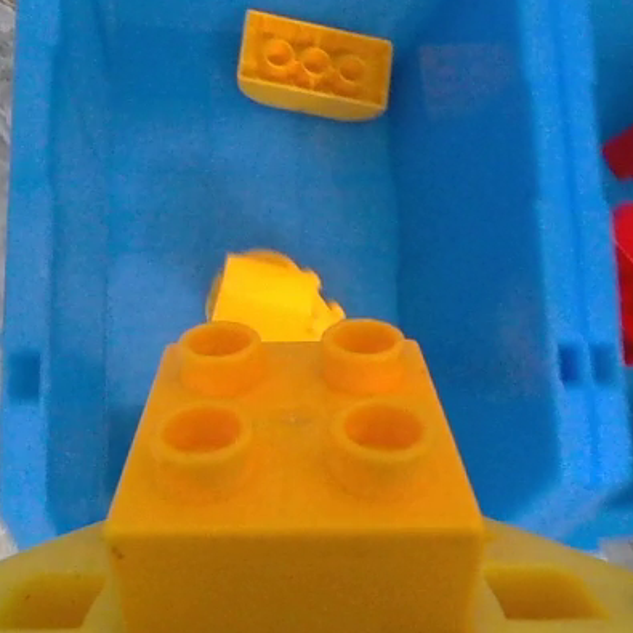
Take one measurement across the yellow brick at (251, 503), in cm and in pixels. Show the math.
Real size ≈ 3.1 cm
Edge pixels: (114, 503), (475, 503)
Size in the image = 475 - 114 = 361 px
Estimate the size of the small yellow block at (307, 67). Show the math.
Real size ≈ 6.5 cm
Edge pixels: (241, 53), (388, 86)
Size in the image = √((388 - 241)² + (86 - 53)²) = 151 px
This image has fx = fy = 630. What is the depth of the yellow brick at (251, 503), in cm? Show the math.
Depth = focal length × real size / size in the image = 630 × 3.1 / 361 = 5.4 cm
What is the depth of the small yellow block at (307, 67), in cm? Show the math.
Depth = focal length × real size / size in the image = 630 × 6.5 / 151 = 27.1 cm
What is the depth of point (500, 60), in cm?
19.9
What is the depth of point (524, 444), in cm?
18.7
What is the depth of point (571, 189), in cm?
17.9
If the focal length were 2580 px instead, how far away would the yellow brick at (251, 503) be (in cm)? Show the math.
Depth = focal length × real size / size in the image = 2580 × 3.1 / 361 = 22.2 cm
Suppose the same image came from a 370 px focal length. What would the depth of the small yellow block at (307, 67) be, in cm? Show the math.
Depth = focal length × real size / size in the image = 370 × 6.5 / 151 = 15.9 cm
